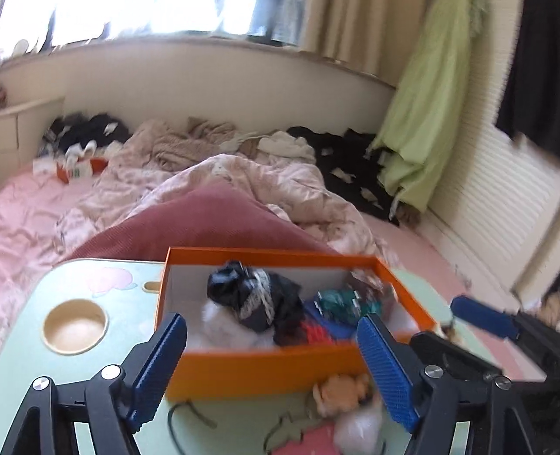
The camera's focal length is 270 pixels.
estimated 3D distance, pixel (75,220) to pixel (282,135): 0.87m.
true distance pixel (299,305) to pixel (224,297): 0.06m.
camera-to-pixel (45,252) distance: 0.46m.
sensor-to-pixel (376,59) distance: 1.07m.
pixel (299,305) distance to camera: 0.22m.
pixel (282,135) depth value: 1.12m.
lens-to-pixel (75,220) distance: 0.54m.
